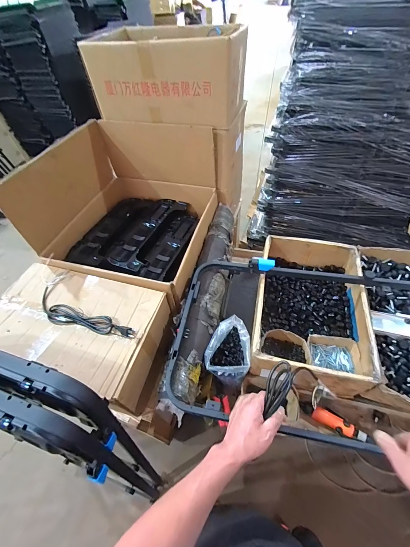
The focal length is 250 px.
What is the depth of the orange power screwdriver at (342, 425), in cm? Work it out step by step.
Opposite edges: (313, 410), (370, 441)
Physical size across the line of sight ≈ 19.7 cm
Size in pixels = sqrt((370 - 313)^2 + (441 - 410)^2) = 65 px
Depth = focal length * physical size / size in pixels = 250 * 19.7 / 65 = 75.8 cm
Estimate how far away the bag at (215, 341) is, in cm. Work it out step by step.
Opposite edges: (233, 315), (233, 386)
Physical size across the line of sight ≈ 22.7 cm
Size in pixels = 386 - 315 = 71 px
Depth = focal length * physical size / size in pixels = 250 * 22.7 / 71 = 79.9 cm
